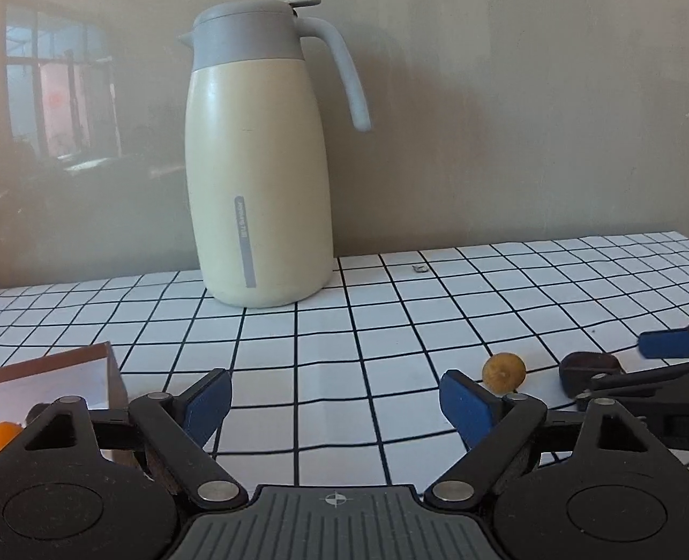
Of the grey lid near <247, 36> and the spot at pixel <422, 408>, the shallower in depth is the spot at pixel <422, 408>.
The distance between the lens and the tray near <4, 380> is 19.5 cm.
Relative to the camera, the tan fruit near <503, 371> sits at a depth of 23.4 cm.
